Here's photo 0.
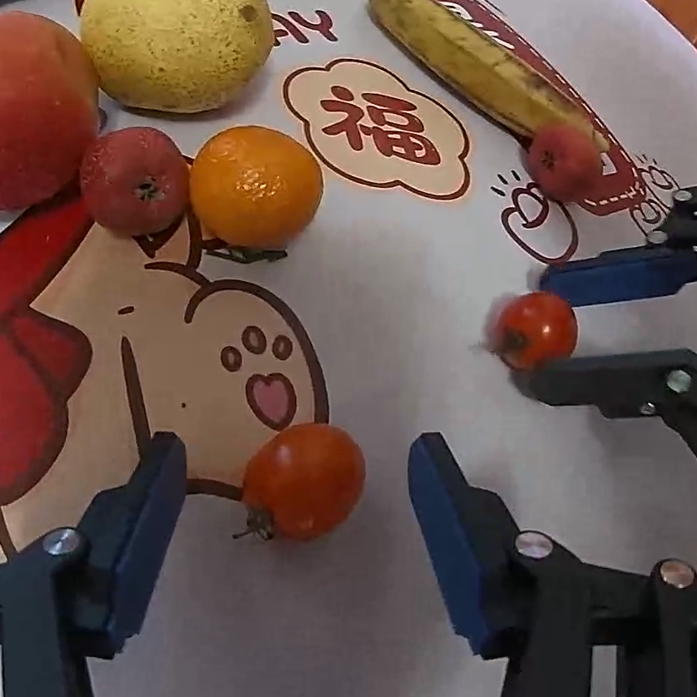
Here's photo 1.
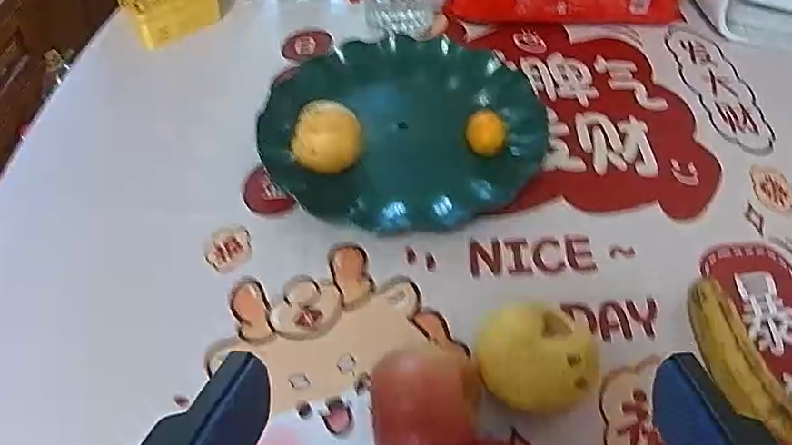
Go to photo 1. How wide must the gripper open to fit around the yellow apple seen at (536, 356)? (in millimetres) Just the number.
69
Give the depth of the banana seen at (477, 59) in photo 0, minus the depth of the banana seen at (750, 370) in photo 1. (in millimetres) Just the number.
-104
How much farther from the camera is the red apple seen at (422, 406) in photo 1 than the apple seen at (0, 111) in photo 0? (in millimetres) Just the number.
151
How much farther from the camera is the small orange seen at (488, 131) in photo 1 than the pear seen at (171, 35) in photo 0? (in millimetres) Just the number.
293
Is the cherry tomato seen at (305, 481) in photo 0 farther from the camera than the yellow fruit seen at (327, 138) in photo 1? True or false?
false
